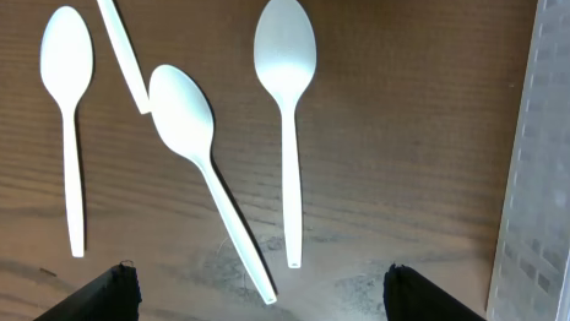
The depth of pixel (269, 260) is 26.2 cm.
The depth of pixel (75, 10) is 24.5 cm.
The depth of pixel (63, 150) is 26.1 cm.
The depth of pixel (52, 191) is 26.6 cm.
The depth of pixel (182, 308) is 27.2 cm.
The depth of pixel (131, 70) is 24.9 cm.
